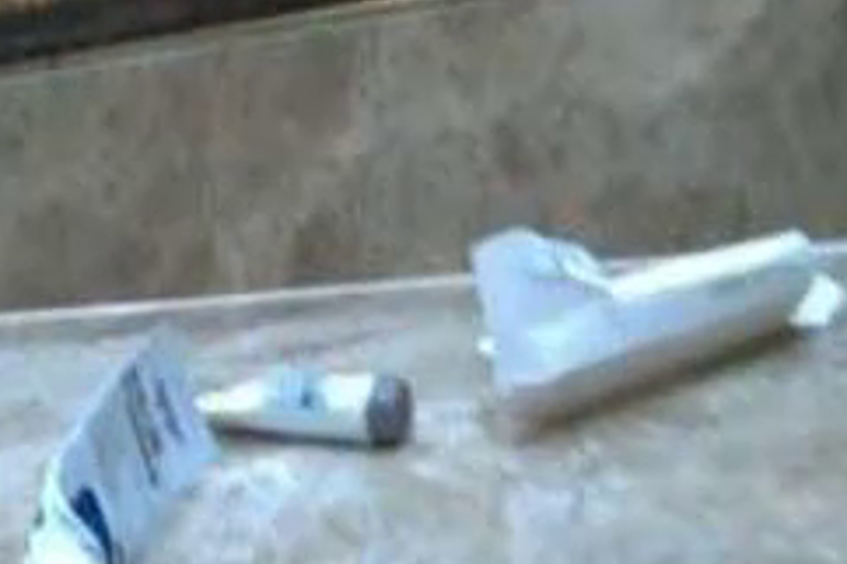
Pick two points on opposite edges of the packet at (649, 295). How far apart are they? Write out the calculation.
Real size ≈ 15.8 cm
Endpoints: (479, 338), (815, 254)
Size in the image = sqrt((815 - 479)^2 + (338 - 254)^2) = 346 px
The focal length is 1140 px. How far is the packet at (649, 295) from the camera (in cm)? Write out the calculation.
Distance from the camera = focal length * real size / size in the image = 1140 * 15.8 / 346 = 52.1 cm
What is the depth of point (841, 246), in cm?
61.7
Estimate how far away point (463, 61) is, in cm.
66.4
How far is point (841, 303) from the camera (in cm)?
54.4
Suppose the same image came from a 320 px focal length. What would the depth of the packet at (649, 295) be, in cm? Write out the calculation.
Distance from the camera = focal length * real size / size in the image = 320 * 15.8 / 346 = 14.6 cm
